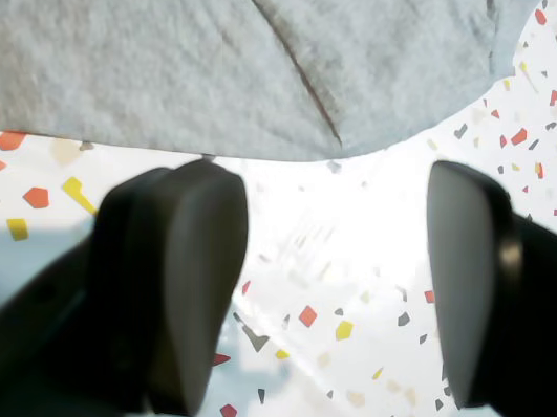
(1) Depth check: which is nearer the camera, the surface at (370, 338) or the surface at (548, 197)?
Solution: The surface at (370, 338).
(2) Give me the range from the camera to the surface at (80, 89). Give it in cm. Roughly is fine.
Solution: Around 26 cm.
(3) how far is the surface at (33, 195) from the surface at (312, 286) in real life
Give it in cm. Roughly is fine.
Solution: Around 15 cm.
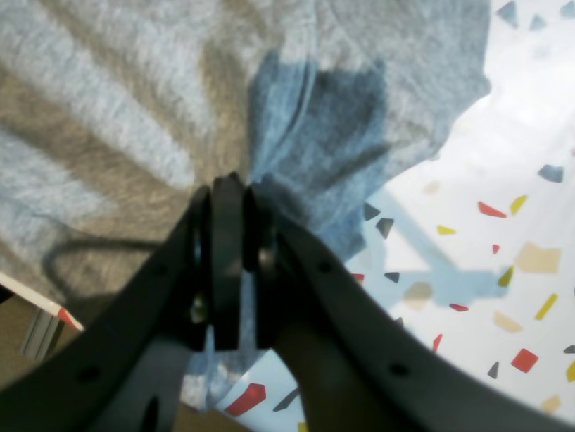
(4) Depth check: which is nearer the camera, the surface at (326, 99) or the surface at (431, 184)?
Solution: The surface at (326, 99).
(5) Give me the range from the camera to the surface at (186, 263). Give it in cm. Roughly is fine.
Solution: Around 8 cm.
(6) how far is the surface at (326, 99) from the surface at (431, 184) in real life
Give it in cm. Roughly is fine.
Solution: Around 7 cm.
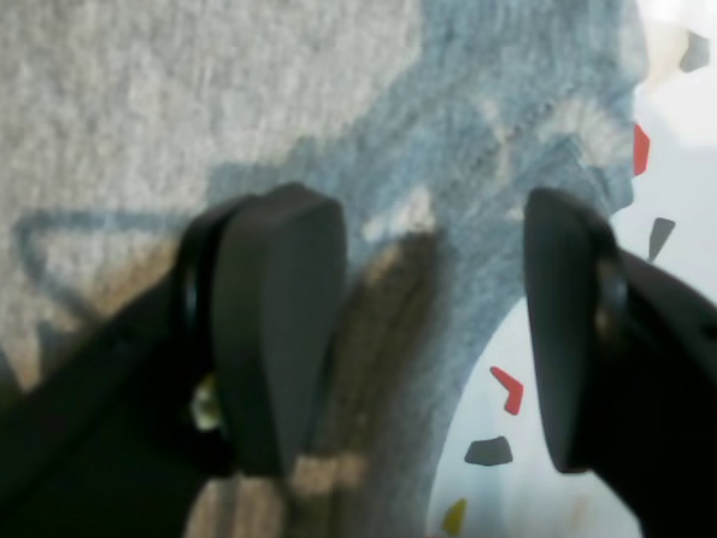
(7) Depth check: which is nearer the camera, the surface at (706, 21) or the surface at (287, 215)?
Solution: The surface at (287, 215).
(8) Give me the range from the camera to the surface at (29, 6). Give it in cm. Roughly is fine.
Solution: Around 13 cm.
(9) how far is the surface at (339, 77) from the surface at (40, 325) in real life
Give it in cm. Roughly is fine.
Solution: Around 8 cm.
